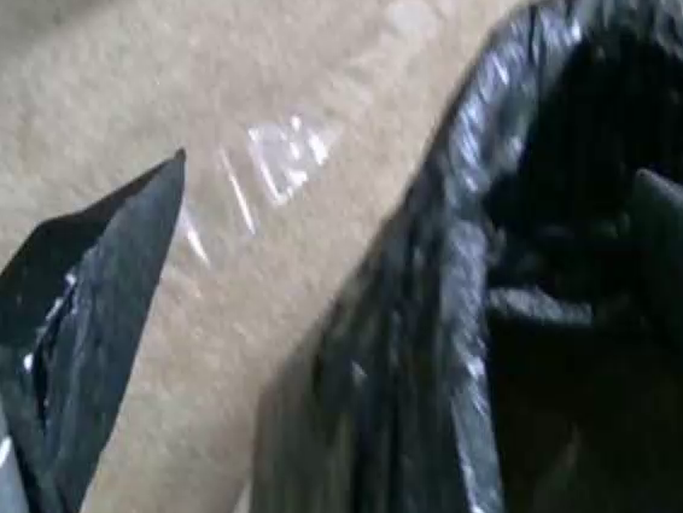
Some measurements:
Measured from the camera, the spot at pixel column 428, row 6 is 61.9 cm away.
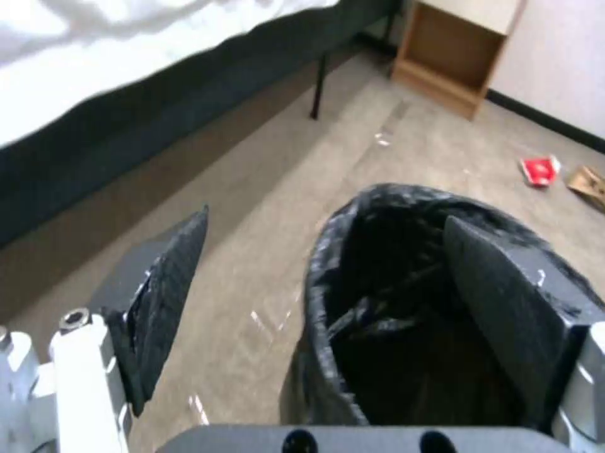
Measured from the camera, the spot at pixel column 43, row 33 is 19.6 cm away.
